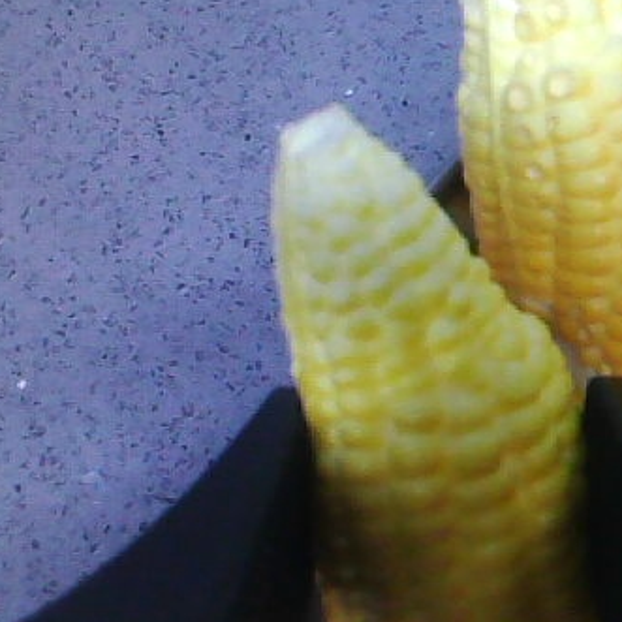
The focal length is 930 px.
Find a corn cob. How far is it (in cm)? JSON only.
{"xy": [442, 403], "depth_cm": 10.5}
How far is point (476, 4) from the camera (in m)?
0.13
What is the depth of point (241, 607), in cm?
7.6
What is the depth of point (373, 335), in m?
0.10
